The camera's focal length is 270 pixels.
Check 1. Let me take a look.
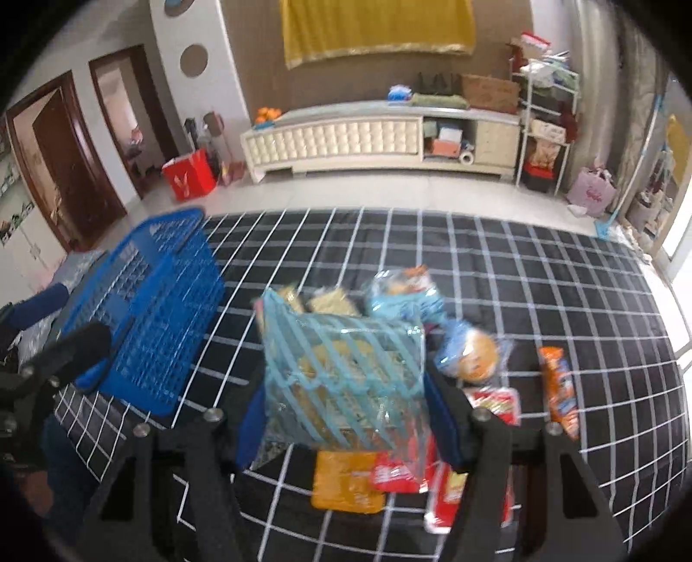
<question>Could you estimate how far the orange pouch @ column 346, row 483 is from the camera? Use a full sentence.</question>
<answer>Measured from the camera, the orange pouch @ column 346, row 483 is 18 centimeters away.</answer>
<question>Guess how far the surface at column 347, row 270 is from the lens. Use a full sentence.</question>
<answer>The surface at column 347, row 270 lies at roughly 36 centimeters from the camera.</answer>
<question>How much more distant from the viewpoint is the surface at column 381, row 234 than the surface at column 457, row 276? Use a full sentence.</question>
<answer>From the viewpoint, the surface at column 381, row 234 is farther than the surface at column 457, row 276 by approximately 8 centimeters.</answer>
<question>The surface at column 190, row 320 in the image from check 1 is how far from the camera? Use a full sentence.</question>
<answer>Seen from the camera, the surface at column 190, row 320 in the image from check 1 lies at a depth of 28 centimeters.</answer>
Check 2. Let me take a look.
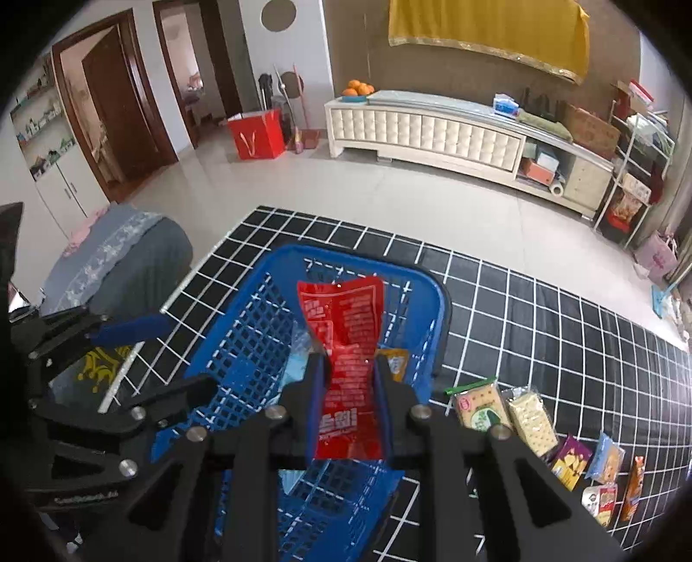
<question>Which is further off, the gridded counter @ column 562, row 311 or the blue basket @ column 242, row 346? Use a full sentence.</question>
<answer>Between the gridded counter @ column 562, row 311 and the blue basket @ column 242, row 346, the greater distance from the camera belongs to the gridded counter.</answer>
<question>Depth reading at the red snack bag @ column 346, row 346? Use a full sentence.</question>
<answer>The camera's distance to the red snack bag @ column 346, row 346 comes out to 12 centimeters.</answer>
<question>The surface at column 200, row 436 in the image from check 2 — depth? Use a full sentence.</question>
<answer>The z-distance from the camera to the surface at column 200, row 436 in the image from check 2 is 6 centimeters.</answer>
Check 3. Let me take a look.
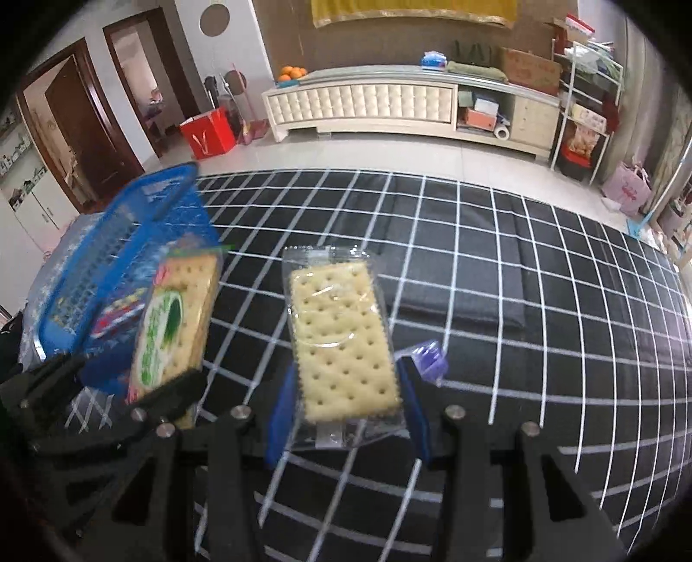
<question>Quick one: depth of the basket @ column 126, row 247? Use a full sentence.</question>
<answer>The depth of the basket @ column 126, row 247 is 16 centimeters.</answer>
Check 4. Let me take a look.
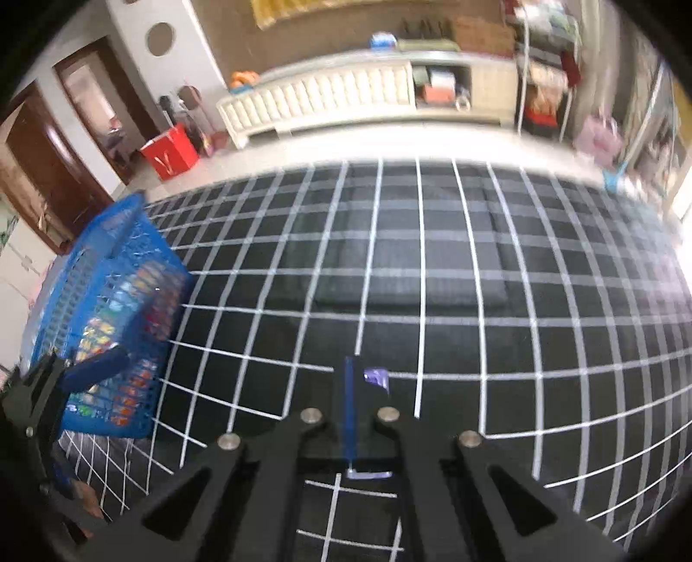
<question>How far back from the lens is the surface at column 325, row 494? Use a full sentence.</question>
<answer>From where the picture was taken, the surface at column 325, row 494 is about 16 centimeters away.</answer>
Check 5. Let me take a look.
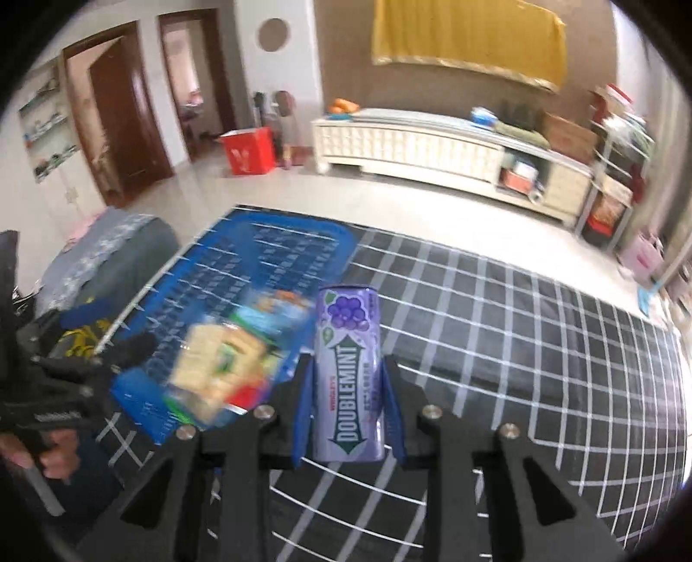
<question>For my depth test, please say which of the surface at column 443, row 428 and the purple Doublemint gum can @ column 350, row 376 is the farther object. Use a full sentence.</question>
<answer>Depth comparison of the surface at column 443, row 428 and the purple Doublemint gum can @ column 350, row 376: the farther is the purple Doublemint gum can @ column 350, row 376.</answer>
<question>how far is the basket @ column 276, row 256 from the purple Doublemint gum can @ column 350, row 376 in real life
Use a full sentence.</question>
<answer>A straight line from the purple Doublemint gum can @ column 350, row 376 to the basket @ column 276, row 256 would be 26 centimeters long.</answer>
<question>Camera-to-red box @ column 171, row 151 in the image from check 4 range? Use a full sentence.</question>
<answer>The distance between the lens and the red box @ column 171, row 151 in the image from check 4 is 137 centimeters.</answer>
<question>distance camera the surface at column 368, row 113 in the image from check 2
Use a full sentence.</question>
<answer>The distance between the lens and the surface at column 368, row 113 in the image from check 2 is 123 centimeters.</answer>
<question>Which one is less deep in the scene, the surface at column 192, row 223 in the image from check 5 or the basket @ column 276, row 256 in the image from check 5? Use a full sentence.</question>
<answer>Of the surface at column 192, row 223 in the image from check 5 and the basket @ column 276, row 256 in the image from check 5, the one in front from the camera's view is the basket @ column 276, row 256 in the image from check 5.</answer>
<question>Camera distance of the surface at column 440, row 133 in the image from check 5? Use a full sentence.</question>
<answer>The surface at column 440, row 133 in the image from check 5 has a depth from the camera of 117 centimeters.</answer>
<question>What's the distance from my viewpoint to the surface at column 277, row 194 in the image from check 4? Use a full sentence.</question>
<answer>The surface at column 277, row 194 in the image from check 4 has a depth from the camera of 35 centimeters.</answer>
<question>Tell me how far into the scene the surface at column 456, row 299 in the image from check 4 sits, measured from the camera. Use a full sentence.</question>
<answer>The surface at column 456, row 299 in the image from check 4 lies at roughly 22 centimeters from the camera.</answer>
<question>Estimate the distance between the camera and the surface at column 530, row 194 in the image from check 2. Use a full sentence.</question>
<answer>The estimated depth of the surface at column 530, row 194 in the image from check 2 from the camera is 121 centimeters.</answer>
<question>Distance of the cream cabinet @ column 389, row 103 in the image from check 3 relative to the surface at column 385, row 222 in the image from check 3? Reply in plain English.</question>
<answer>Straight-line distance, the surface at column 385, row 222 in the image from check 3 to the cream cabinet @ column 389, row 103 in the image from check 3: 127 centimeters.</answer>
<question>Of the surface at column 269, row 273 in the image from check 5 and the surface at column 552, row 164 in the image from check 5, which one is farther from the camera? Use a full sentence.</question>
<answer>Between the surface at column 552, row 164 in the image from check 5 and the surface at column 269, row 273 in the image from check 5, the one lying at greater depth is the surface at column 552, row 164 in the image from check 5.</answer>
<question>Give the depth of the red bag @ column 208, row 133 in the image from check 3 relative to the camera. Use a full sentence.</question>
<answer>The camera is separated from the red bag @ column 208, row 133 in the image from check 3 by 146 centimeters.</answer>
